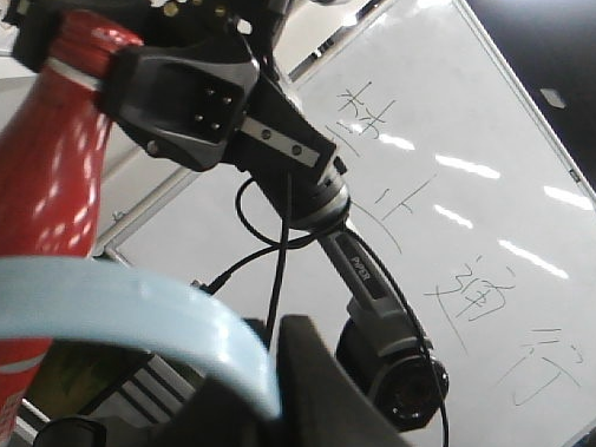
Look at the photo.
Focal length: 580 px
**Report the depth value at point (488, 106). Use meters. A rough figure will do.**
1.25 m

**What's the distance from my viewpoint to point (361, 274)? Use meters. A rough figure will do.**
0.46 m

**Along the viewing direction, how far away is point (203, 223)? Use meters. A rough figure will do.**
1.20 m

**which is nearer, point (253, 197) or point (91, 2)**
point (91, 2)

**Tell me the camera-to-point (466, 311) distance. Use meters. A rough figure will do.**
1.34 m

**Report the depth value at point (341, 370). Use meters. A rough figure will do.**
0.09 m

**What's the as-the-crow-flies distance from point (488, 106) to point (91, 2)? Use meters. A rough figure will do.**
1.12 m

